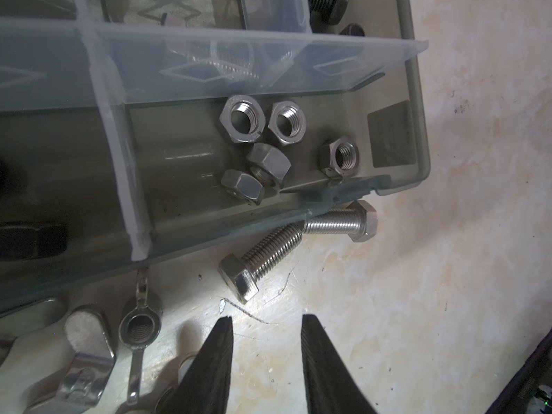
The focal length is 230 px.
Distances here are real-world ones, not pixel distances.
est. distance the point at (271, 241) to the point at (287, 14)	0.101 m
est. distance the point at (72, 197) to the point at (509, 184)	0.403 m
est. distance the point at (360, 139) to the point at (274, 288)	0.114 m
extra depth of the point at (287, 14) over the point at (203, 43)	0.021 m
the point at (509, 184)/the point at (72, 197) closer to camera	The point at (72, 197)
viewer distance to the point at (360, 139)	0.170 m
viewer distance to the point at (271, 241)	0.134 m
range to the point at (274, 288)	0.151 m
